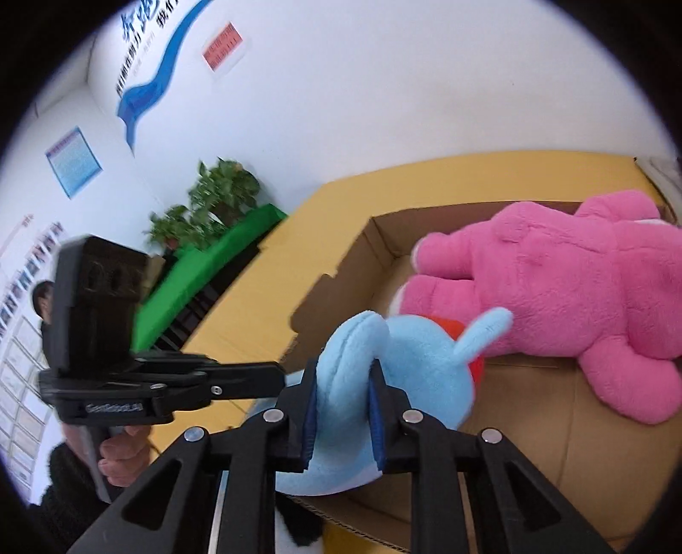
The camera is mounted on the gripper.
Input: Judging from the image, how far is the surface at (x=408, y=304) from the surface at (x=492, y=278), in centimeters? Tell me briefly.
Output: Roughly 9.4 centimeters in a straight line.
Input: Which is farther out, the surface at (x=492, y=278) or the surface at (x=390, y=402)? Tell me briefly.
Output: The surface at (x=492, y=278), I'd say.
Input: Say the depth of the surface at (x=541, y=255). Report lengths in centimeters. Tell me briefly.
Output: Around 15.8 centimeters.
